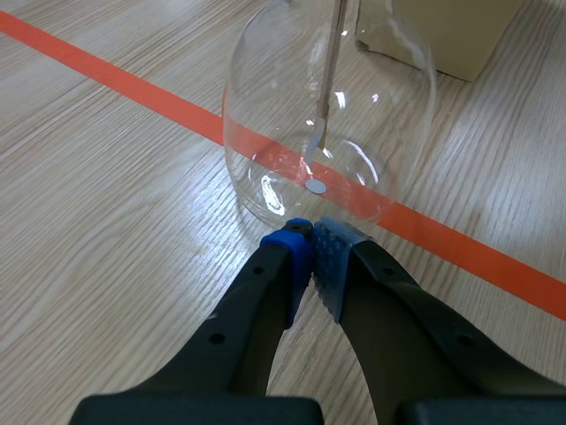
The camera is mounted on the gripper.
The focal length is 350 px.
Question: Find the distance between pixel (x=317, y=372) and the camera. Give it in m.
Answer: 0.147

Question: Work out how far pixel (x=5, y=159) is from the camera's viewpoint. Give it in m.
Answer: 0.204

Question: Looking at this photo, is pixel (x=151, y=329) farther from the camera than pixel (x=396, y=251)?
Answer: no

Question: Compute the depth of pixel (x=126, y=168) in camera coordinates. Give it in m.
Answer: 0.202

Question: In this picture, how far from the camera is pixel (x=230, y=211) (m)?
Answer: 0.189

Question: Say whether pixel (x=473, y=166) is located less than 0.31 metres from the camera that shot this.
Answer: yes

